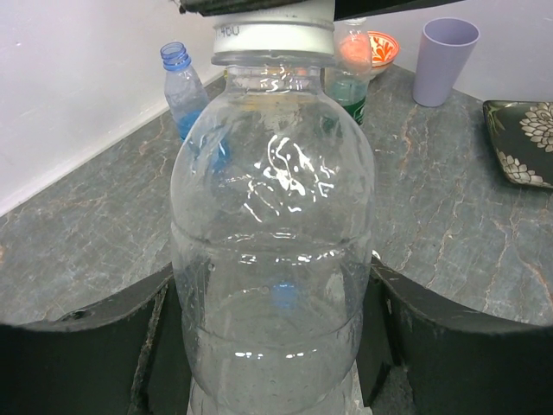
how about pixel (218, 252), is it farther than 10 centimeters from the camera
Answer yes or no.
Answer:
no
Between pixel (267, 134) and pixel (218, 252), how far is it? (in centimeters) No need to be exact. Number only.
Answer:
3
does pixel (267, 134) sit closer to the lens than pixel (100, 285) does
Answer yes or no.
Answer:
yes
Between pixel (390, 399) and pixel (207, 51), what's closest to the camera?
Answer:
pixel (390, 399)
